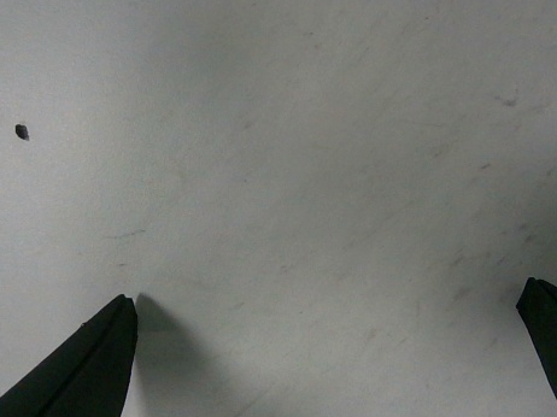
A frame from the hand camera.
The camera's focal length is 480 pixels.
Q1. From where the camera is, is the spot at pixel (341,289) the more distant one compared to the spot at pixel (93,400)? True or false?
A1. true

Q2. Range to the spot at pixel (509,117), in cm?
A2. 9.7 cm

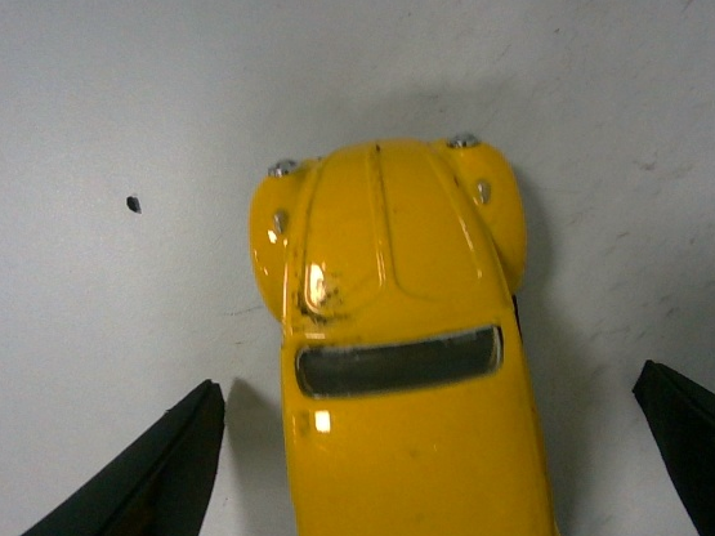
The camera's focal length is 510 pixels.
Q3. From where the camera is, is the spot at pixel (513,401) the more distant one compared to the spot at pixel (17,306)? True or false?
A3. false

Q4. Range to the spot at pixel (485,215), in cm?
A4. 8.2 cm

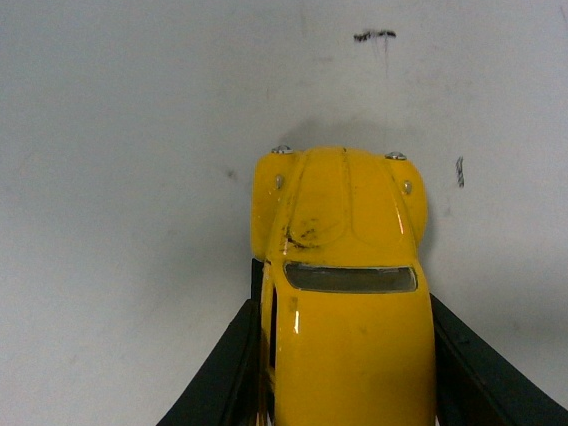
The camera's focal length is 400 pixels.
Q5. From where the camera is, is the spot at pixel (517,54) the more distant one compared to the spot at pixel (139,331)? True or false?
A5. true

Q6. Range to the spot at pixel (134,422), in cm?
A6. 10.5 cm

